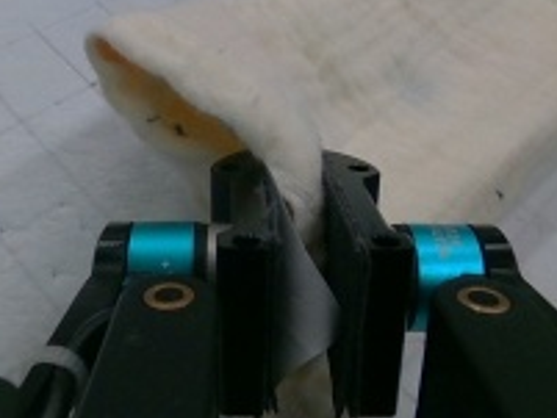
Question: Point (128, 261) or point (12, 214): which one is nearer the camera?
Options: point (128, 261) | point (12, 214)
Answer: point (128, 261)

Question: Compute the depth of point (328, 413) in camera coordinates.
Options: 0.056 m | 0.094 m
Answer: 0.094 m

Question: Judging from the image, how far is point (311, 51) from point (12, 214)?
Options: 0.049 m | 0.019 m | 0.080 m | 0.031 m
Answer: 0.080 m

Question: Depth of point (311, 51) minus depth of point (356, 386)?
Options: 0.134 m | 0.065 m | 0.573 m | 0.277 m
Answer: 0.065 m

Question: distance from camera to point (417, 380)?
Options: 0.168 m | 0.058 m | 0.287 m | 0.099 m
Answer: 0.099 m

